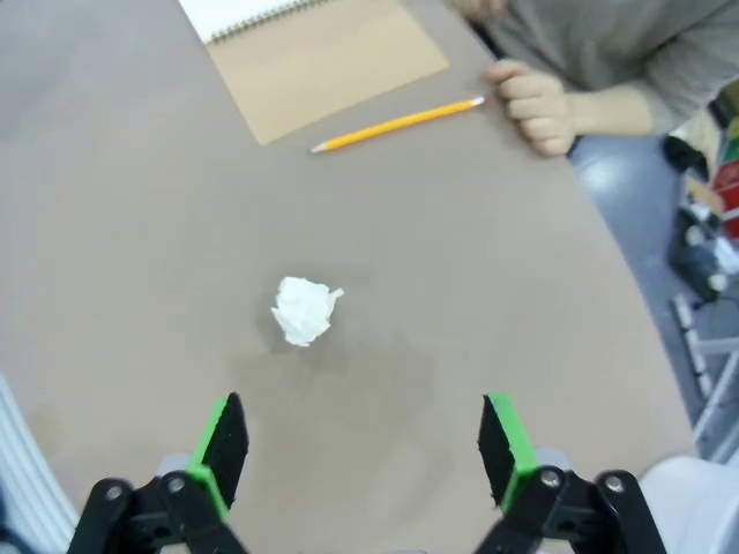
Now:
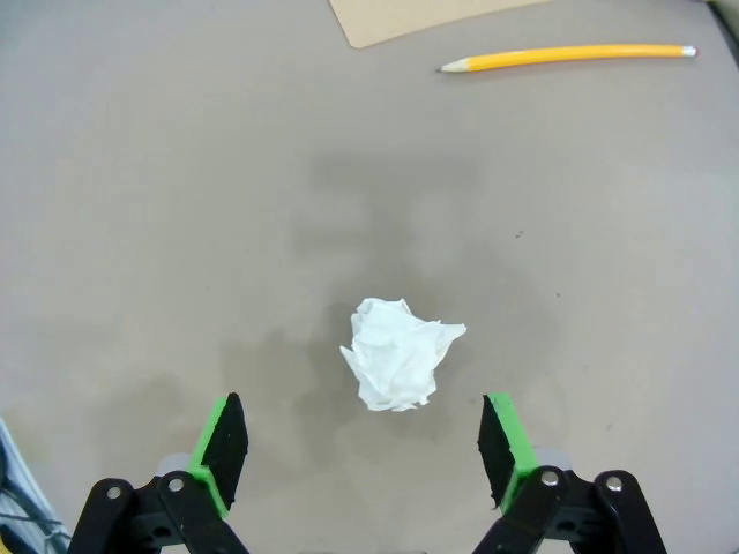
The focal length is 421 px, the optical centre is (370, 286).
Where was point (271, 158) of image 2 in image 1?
[221, 214]
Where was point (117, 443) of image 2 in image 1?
[127, 417]
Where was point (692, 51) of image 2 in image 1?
[480, 100]
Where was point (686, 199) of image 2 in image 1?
[483, 197]
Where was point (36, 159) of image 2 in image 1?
[61, 226]
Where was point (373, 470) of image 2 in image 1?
[305, 399]
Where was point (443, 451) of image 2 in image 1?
[348, 379]
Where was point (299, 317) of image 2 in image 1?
[246, 303]
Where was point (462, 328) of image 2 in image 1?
[340, 290]
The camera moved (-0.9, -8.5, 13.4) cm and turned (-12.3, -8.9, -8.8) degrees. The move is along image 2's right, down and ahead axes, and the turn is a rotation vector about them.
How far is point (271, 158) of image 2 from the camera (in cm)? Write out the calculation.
Match in image 1: (221, 214)
Lens distortion: too large to triangulate
Depth by eye ~ 19.5 cm
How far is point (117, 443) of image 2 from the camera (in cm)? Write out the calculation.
Match in image 1: (127, 417)
Lens distortion: too large to triangulate
Depth by eye ~ 21.4 cm
